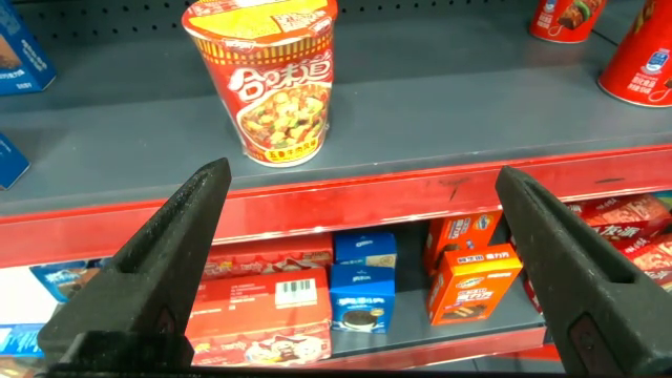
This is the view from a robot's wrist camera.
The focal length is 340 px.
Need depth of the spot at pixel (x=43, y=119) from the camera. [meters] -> around 0.357 meters
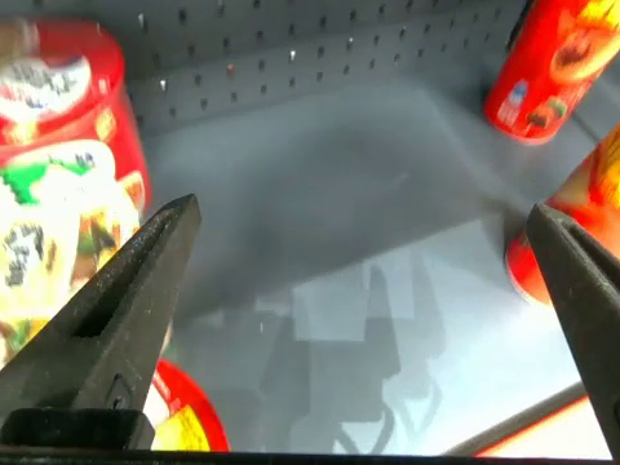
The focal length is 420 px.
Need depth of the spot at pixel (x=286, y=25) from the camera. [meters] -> around 0.309 meters
